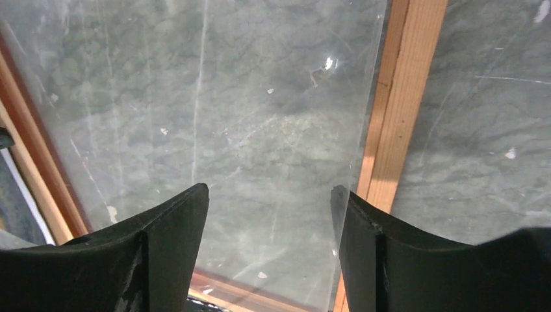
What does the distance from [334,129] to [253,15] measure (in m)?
0.079

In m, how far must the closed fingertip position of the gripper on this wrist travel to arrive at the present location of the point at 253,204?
0.081

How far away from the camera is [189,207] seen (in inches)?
4.71

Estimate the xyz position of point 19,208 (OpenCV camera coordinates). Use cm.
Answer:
(-34.3, 7.1, 36.6)

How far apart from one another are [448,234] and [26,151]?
365mm

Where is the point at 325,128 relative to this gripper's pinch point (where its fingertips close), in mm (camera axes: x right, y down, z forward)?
(34, -35, 24)

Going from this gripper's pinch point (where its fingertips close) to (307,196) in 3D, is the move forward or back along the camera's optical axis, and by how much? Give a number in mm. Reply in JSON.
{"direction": "forward", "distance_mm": 55}

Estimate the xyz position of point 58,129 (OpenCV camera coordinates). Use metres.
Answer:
(-0.209, -0.024, 0.262)

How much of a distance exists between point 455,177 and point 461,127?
0.032 meters

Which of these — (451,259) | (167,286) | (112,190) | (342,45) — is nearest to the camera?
(451,259)

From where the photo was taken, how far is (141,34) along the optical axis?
0.602 feet

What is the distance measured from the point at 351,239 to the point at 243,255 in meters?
0.177

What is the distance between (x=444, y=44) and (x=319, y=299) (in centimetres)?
22.9

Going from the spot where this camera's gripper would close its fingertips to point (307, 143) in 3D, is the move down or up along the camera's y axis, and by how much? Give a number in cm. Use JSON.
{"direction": "up", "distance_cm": 2.6}

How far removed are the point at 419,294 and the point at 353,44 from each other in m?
0.122

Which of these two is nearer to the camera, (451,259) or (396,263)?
(451,259)

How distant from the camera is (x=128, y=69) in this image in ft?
0.658

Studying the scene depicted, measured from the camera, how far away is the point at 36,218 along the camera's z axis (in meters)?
0.360

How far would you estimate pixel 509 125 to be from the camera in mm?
140

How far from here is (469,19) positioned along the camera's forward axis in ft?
0.408

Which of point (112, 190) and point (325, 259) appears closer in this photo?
point (325, 259)

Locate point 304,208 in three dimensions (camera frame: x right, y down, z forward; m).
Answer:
(0.018, 0.040, 0.210)

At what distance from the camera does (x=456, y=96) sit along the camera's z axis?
14.1 centimetres

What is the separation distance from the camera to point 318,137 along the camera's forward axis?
178 mm

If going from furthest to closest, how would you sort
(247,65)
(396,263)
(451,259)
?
(247,65) > (396,263) > (451,259)

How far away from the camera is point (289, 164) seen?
0.195m

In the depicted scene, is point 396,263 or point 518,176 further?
point 518,176
